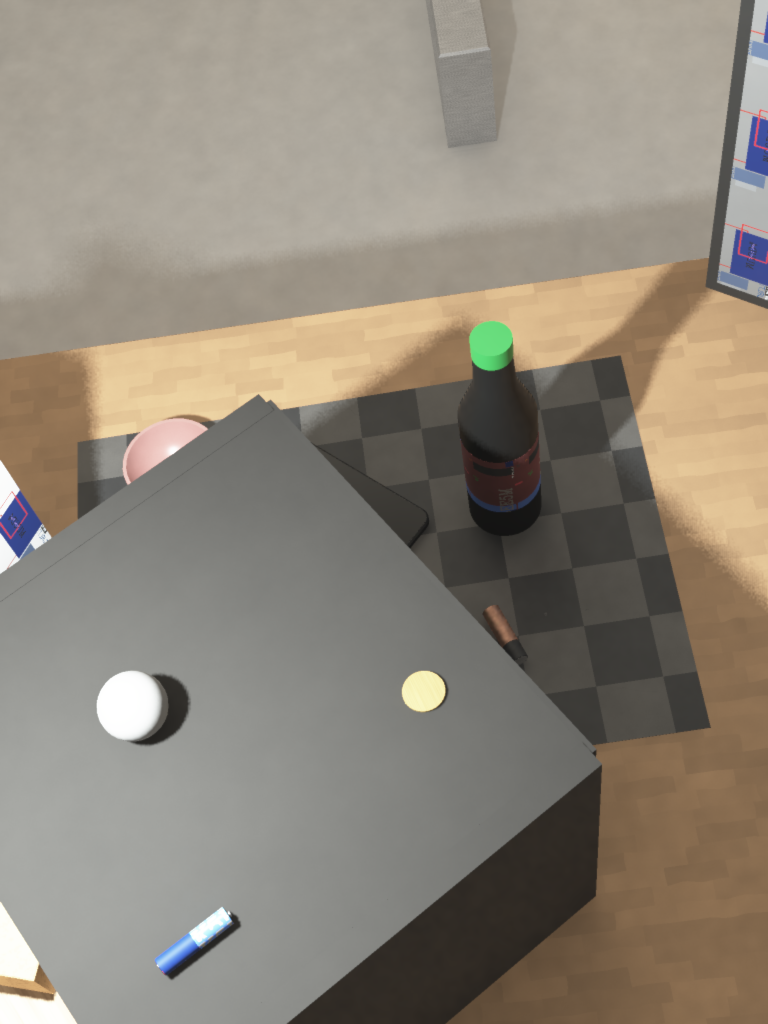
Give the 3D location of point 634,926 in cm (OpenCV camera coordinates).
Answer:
(17.7, 29.2, 100.9)

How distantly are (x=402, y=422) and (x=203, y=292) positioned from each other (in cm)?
130.7

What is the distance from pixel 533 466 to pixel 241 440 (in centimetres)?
27.9

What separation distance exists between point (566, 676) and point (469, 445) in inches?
7.73

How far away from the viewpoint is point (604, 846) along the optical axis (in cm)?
103.9

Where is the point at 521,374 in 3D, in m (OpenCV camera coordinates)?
(0.120, -0.120, 1.251)

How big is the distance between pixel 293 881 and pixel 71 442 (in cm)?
60.9

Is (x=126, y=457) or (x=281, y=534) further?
(x=126, y=457)

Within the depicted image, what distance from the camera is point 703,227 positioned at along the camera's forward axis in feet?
7.918

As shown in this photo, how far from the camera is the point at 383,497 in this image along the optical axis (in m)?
1.196

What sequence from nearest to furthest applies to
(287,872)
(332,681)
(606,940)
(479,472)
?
1. (287,872)
2. (332,681)
3. (606,940)
4. (479,472)

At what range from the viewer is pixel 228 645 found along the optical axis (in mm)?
845

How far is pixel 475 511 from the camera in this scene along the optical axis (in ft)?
3.814

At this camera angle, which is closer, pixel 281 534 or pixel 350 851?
pixel 350 851

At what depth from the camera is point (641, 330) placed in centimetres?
126.0

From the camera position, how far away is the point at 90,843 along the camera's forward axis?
2.607 ft

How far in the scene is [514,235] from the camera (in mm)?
2452
